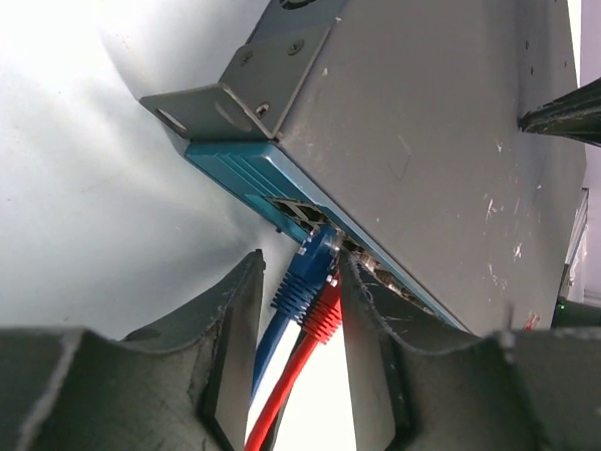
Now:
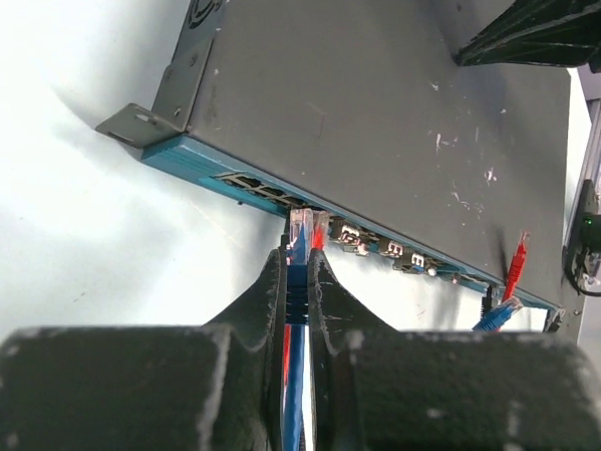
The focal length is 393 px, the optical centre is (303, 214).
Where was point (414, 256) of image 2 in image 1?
hidden
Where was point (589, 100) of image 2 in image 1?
[582, 188]
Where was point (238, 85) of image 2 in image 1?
[341, 96]
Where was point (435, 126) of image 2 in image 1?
[491, 189]
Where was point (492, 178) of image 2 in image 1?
[518, 254]
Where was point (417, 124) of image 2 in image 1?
[479, 184]
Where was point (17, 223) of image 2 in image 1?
[2, 206]
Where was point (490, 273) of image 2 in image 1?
hidden
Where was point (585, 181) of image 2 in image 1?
[565, 265]
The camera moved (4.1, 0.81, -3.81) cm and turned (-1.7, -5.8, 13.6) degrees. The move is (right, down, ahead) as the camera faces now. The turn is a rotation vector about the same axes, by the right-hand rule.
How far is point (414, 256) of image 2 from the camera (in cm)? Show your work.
Same point in image 1: hidden, so can't triangulate
Depth: about 25.7 cm
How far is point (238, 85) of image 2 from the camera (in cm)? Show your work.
Same point in image 1: (341, 96)
Lens distortion: small
With the camera's turn undone = (341, 96) rotated by (1.7, 5.8, -13.6) degrees = (351, 71)
Parallax in x = 351 - 238 = 113 px
Pixels from centre = 351 - 303 = 48 px
Depth = (focal length * move right - pixels from centre * move ahead) / parallax = (393 * 4.1 - 48 * (-3.81)) / 113 = (1611.3 - (-182.88)) / 113 = 1794.18 / 113 = 15.9 cm
